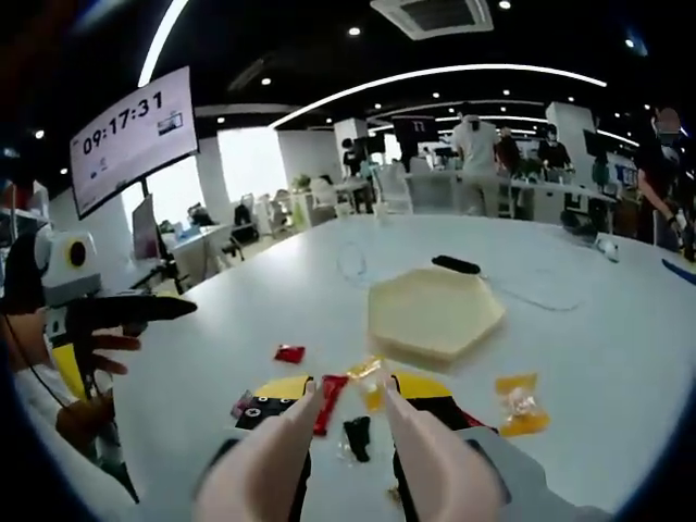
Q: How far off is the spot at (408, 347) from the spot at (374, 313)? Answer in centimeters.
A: approx 9.1 cm
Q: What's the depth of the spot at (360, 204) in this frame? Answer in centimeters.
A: 444.2 cm.
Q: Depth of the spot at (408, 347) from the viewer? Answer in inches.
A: About 10.4 in.
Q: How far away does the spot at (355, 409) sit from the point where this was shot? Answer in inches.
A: Roughly 8.5 in from the viewpoint.
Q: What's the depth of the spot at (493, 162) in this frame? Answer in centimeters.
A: I'd estimate 167.9 cm.
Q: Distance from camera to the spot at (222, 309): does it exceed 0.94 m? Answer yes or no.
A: no
